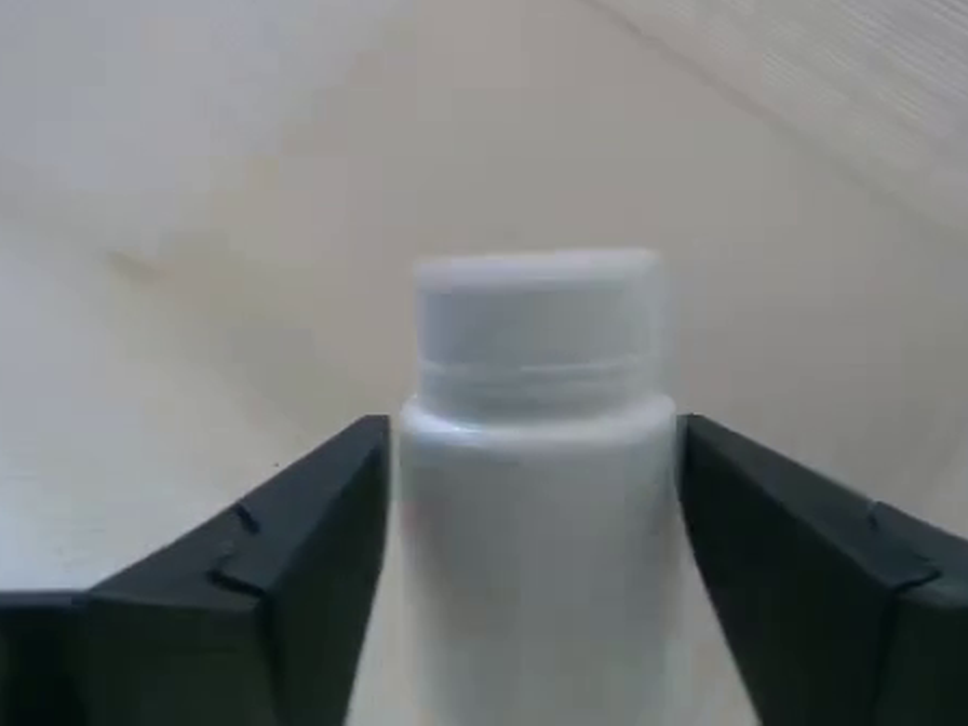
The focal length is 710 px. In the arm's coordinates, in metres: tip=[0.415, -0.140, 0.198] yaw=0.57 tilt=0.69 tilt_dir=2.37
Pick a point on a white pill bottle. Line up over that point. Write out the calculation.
White pill bottle: at (539, 513)
Where the gripper would land: (551, 457)
Offset right in the picture ≈ -0.001 m
Offset up in the picture ≈ -0.009 m
Picture right, in the arm's axes = (cos(yaw), sin(yaw)) = (cos(0.57), sin(0.57)) = (0.842, 0.540)
Picture up, in the arm's axes = (-sin(yaw), cos(yaw)) = (-0.540, 0.842)
Move = offset right * picture right + offset up * picture up = -0.001 * (0.842, 0.540) + (-0.009) * (-0.540, 0.842) = (0.004, -0.008) m
New position = tip + move = (0.415, -0.140) + (0.004, -0.008) = (0.419, -0.148) m
Length of the move = sqrt(0.004^2 + (-0.008)^2) = 0.009 m
Lined up to begin with (within 0.02 m)? 0.009 < 0.02, so yes
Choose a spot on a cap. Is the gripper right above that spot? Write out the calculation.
Cap: at (536, 303)
Where the gripper would land: (551, 457)
Offset right in the picture ≈ 0.000 m
Offset up in the picture ≈ 0.019 m
Picture right, in the arm's axes = (cos(yaw), sin(yaw)) = (cos(0.57), sin(0.57)) = (0.842, 0.540)
Picture up, in the arm's axes = (-sin(yaw), cos(yaw)) = (-0.540, 0.842)
Move = offset right * picture right + offset up * picture up = 0.000 * (0.842, 0.540) + 0.019 * (-0.540, 0.842) = (-0.010, 0.016) m
New position = tip + move = (0.415, -0.140) + (-0.010, 0.016) = (0.405, -0.124) m
Length of the move = sqrt((-0.010)^2 + 0.016^2) = 0.019 m
Lined up (within 0.02 m)? 0.019 < 0.02, so yes
